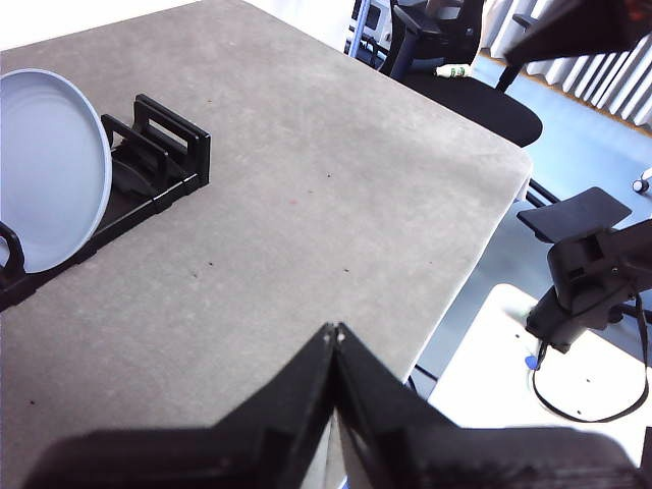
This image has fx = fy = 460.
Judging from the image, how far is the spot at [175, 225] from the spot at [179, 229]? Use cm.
0.8 cm
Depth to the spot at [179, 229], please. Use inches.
I'd estimate 22.3 in.
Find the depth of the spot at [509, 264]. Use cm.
Close to 180.7 cm.
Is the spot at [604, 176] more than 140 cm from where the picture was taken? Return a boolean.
true
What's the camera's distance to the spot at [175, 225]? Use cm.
It's roughly 56.8 cm from the lens.
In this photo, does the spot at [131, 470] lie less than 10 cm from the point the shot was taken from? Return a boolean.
true
